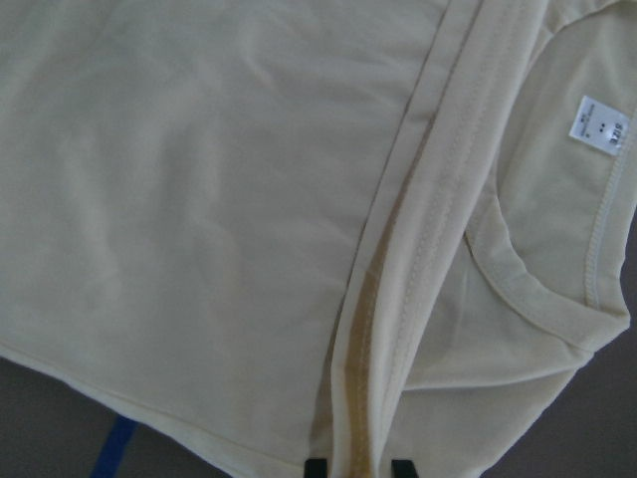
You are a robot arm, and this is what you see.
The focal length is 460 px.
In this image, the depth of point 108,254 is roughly 0.207 metres.
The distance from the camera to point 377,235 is 0.209 metres.
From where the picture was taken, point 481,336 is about 0.207 metres away.
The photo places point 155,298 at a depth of 0.206 metres.
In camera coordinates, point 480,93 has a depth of 0.207 metres.
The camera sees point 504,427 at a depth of 0.205 metres.
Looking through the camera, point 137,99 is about 0.213 metres away.
